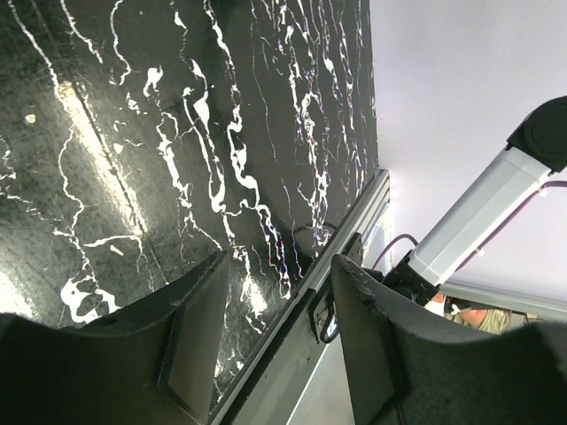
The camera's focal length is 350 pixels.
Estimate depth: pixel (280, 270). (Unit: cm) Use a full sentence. From the lens, pixel (280, 270) is about 40.6 centimeters away.
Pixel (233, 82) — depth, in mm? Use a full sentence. Pixel (233, 82) has a depth from the camera of 296 millimeters.
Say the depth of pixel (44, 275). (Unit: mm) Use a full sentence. In camera coordinates, pixel (44, 275) has a depth of 186 millimeters.
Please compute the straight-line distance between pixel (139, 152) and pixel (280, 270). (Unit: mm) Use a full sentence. The segment joining pixel (139, 152) and pixel (280, 270) has a length of 228 millimeters.
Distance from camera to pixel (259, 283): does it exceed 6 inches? yes
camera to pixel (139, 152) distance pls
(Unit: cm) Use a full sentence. From the lens, pixel (139, 152) is about 22.6 centimeters away.
